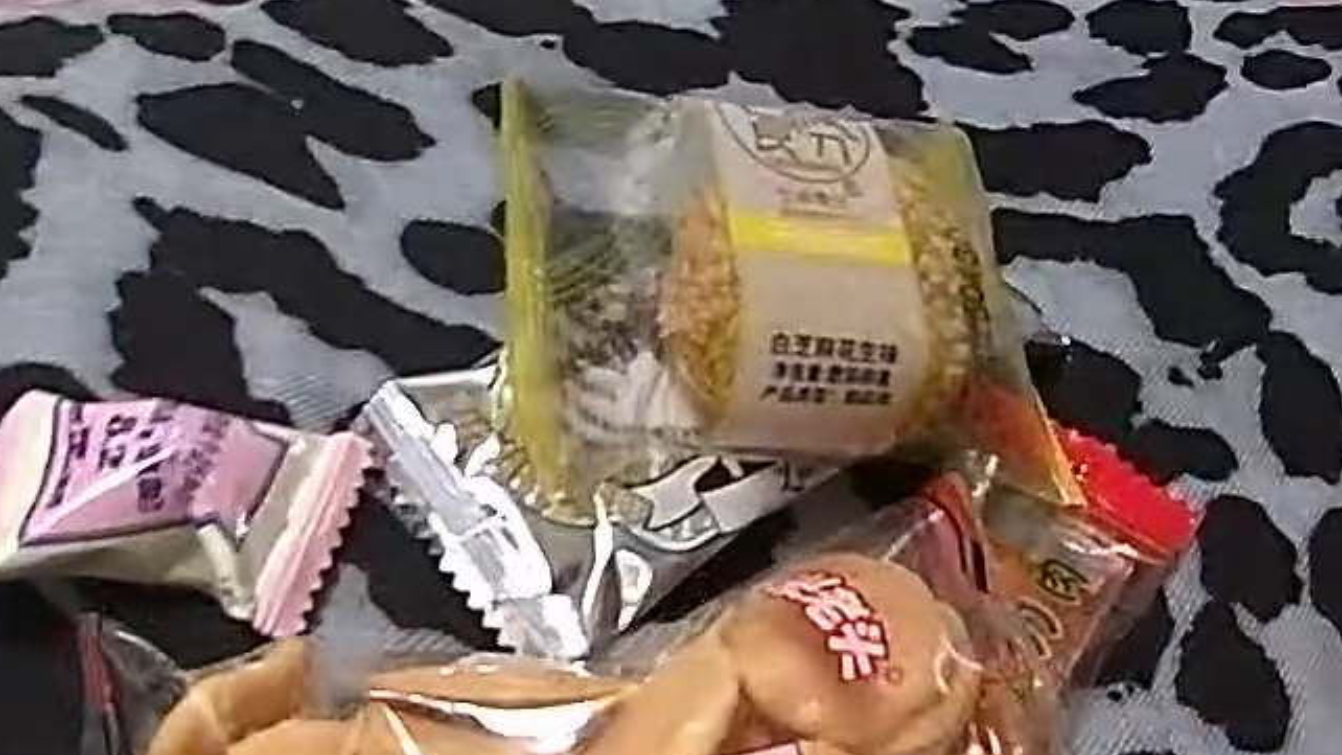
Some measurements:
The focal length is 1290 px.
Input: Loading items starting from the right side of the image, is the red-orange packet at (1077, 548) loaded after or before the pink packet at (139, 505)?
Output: before
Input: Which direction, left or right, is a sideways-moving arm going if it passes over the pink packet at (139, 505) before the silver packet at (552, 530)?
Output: right
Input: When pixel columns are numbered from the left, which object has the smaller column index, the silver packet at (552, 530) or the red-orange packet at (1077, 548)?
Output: the silver packet
